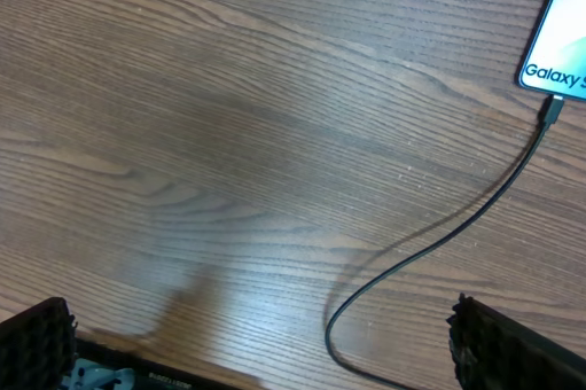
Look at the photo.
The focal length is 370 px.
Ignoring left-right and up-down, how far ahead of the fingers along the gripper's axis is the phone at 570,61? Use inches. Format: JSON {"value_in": 9.5}
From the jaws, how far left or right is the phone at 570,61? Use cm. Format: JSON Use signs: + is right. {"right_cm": 25.5}
